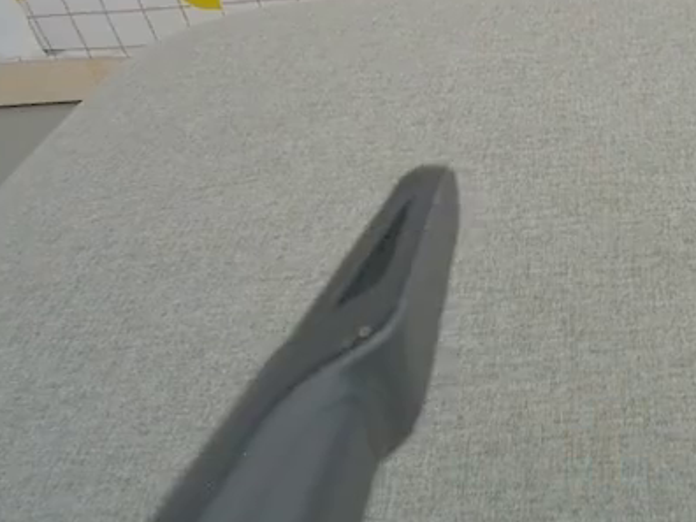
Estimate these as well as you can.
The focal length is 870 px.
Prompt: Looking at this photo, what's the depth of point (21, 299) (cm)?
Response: 37.1 centimeters.

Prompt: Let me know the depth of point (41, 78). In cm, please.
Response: 125.9 centimeters.

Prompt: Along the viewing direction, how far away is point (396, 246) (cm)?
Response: 9.7 centimeters.

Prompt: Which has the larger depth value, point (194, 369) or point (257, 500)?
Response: Point (194, 369).

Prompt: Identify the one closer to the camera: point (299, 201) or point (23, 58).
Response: Point (299, 201).

